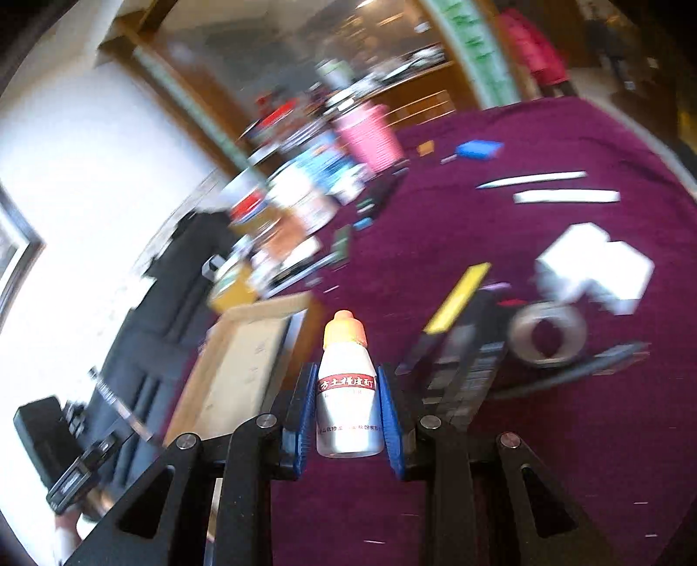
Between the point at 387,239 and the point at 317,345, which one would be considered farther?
the point at 387,239

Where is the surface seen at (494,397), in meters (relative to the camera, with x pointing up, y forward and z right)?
(-0.074, 0.170, 0.114)

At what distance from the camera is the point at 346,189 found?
1.586 feet

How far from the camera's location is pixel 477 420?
16.8cm

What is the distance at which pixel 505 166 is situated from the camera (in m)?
0.311

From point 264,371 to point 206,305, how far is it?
3.623 ft

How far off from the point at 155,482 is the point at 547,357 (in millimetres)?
238

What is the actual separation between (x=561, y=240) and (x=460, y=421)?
0.165m

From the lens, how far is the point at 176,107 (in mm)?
1125

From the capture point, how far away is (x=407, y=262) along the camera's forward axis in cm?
31.2

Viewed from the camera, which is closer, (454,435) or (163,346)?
(454,435)

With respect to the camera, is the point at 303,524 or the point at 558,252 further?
the point at 303,524

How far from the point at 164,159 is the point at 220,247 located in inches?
32.82

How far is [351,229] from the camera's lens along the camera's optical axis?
0.426 m

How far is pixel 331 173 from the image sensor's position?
0.497m

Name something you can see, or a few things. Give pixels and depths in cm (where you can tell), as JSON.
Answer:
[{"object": "box", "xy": [244, 366], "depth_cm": 36.2}, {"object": "yellow bar", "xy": [458, 296], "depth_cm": 24.1}, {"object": "purple tablecloth", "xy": [581, 450]}, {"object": "tape ring", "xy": [547, 335]}, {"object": "orange cap", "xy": [345, 331], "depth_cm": 12.4}]

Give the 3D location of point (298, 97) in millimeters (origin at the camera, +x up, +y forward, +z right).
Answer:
(1124, 1161, -252)

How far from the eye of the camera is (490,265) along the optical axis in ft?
0.793
